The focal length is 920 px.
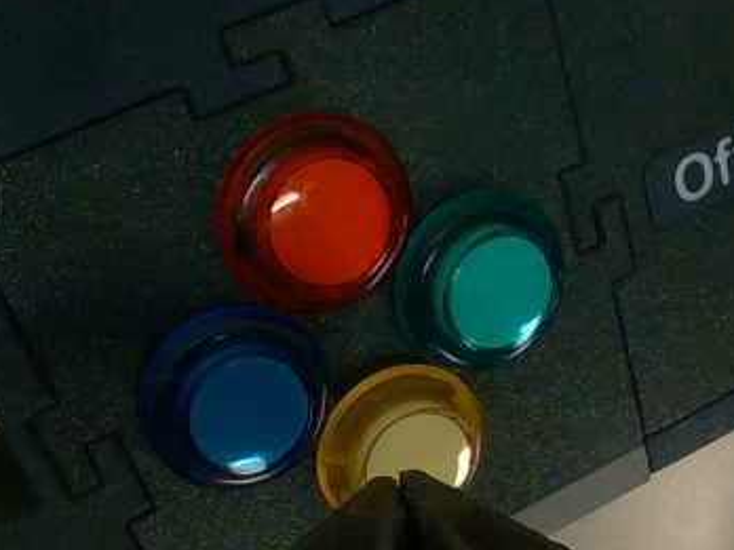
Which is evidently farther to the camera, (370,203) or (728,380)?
(728,380)

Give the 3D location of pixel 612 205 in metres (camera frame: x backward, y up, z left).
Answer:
(-0.170, 0.012, -0.045)

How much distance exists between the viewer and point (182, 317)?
145mm

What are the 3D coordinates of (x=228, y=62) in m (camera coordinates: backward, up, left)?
(-0.139, 0.031, 0.021)

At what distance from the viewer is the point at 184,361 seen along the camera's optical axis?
0.142m

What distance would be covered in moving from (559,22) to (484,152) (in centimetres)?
2.5

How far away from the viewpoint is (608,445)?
0.603 ft

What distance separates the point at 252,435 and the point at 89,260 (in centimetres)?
3.7

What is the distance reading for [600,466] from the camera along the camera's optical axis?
0.605 ft

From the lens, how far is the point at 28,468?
141 millimetres

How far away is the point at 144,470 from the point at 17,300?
0.035 metres

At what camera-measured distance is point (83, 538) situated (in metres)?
0.147

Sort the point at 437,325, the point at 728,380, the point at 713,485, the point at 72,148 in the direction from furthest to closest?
the point at 713,485
the point at 728,380
the point at 437,325
the point at 72,148

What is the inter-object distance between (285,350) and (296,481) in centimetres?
2.7

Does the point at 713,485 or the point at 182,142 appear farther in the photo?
the point at 713,485

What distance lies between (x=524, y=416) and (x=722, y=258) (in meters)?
0.051

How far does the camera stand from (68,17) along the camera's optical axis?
5.09 inches

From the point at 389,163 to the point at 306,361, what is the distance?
35 mm

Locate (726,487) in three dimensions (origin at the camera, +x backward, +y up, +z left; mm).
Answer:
(-322, -76, -128)

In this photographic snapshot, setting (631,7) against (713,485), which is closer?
(631,7)

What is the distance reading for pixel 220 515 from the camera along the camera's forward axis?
15.5 cm

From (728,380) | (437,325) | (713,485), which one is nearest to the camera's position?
(437,325)

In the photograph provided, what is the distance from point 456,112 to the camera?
15.4 cm
